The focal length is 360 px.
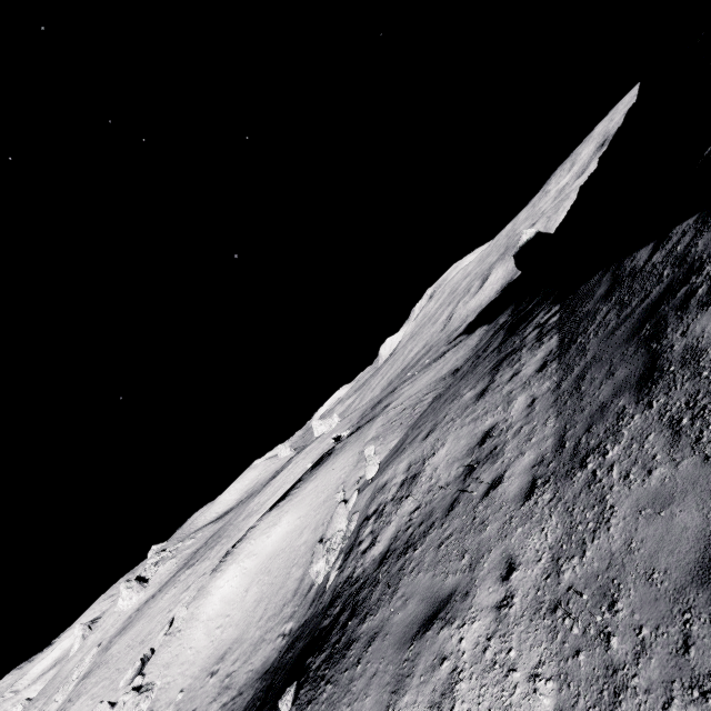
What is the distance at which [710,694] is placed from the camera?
7.41ft

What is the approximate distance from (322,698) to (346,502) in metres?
8.36

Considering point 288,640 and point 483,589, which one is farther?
point 288,640

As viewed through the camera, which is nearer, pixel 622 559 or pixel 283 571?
pixel 622 559

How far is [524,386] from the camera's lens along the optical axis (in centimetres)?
855

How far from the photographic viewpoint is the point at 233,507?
2362 inches

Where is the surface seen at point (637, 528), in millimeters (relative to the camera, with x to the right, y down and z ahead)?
(2723, 1670, 3438)

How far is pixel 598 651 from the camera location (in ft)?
9.97

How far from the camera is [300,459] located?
36.7m

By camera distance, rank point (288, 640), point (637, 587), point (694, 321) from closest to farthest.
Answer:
point (637, 587), point (694, 321), point (288, 640)

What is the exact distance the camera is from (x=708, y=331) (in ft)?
13.9

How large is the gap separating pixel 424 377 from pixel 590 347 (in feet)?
60.2

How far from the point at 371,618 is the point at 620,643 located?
15.0ft

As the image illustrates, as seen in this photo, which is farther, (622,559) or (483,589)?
(483,589)

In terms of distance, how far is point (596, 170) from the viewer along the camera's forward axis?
27875 mm

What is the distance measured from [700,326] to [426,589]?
17.5ft

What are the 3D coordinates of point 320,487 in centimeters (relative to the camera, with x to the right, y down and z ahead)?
(-173, 652, 1759)

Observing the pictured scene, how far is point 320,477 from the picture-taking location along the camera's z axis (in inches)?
743

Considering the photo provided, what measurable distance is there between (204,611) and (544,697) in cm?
1809

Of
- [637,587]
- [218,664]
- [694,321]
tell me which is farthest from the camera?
[218,664]

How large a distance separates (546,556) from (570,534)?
40 centimetres

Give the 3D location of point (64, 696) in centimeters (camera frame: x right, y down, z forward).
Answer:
(-2944, 3451, 3603)

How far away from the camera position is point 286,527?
17047mm
